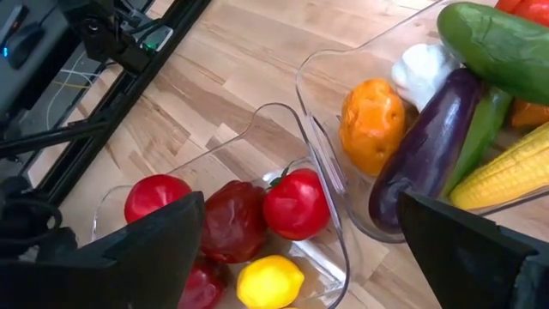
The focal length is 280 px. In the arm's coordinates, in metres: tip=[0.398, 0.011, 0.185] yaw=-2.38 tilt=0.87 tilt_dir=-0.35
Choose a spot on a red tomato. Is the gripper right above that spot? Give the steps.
Red tomato: at (159, 189)
Spot straight below the gripper: (384, 243)
Error right in the image ≈ -0.188 m
Error up in the image ≈ 0.051 m
Image right, in the arm's axes = (cos(yaw), sin(yaw)) = (cos(-2.38), sin(-2.38)) = (-0.724, -0.690)
Image up, in the arm's axes = (-sin(yaw), cos(yaw)) = (0.690, -0.724)
Move = error right * image right + error up * image up = -0.188 * (-0.724, -0.690) + 0.051 * (0.690, -0.724) = (0.171, 0.093) m
Target = tip + move = (0.398, 0.011) + (0.171, 0.093) = (0.569, 0.104) m
Distance to move = sqrt(0.171^2 + 0.093^2) = 0.195 m
Lined up (within 0.02 m)? 0.195 >= 0.02, so no
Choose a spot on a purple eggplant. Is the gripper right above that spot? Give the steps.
Purple eggplant: at (418, 167)
Spot straight below the gripper: (384, 243)
Error right in the image ≈ 0.042 m
Error up in the image ≈ 0.044 m
Image right, in the arm's axes = (cos(yaw), sin(yaw)) = (cos(-2.38), sin(-2.38)) = (-0.724, -0.690)
Image up, in the arm's axes = (-sin(yaw), cos(yaw)) = (0.690, -0.724)
Move = error right * image right + error up * image up = 0.042 * (-0.724, -0.690) + 0.044 * (0.690, -0.724) = (0.000, -0.061) m
Target = tip + move = (0.398, 0.011) + (0.000, -0.061) = (0.398, -0.050) m
Distance to move = sqrt(0.000^2 + (-0.061)^2) = 0.061 m
Lined up (within 0.02 m)? 0.061 >= 0.02, so no
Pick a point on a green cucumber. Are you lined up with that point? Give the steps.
Green cucumber: at (498, 43)
Spot straight below the gripper: (384, 243)
Error right in the image ≈ 0.105 m
Error up in the image ≈ 0.118 m
Image right, in the arm's axes = (cos(yaw), sin(yaw)) = (cos(-2.38), sin(-2.38)) = (-0.724, -0.690)
Image up, in the arm's axes = (-sin(yaw), cos(yaw)) = (0.690, -0.724)
Move = error right * image right + error up * image up = 0.105 * (-0.724, -0.690) + 0.118 * (0.690, -0.724) = (0.005, -0.158) m
Target = tip + move = (0.398, 0.011) + (0.005, -0.158) = (0.403, -0.147) m
Distance to move = sqrt(0.005^2 + (-0.158)^2) = 0.158 m
Lined up (within 0.02 m)? 0.158 >= 0.02, so no
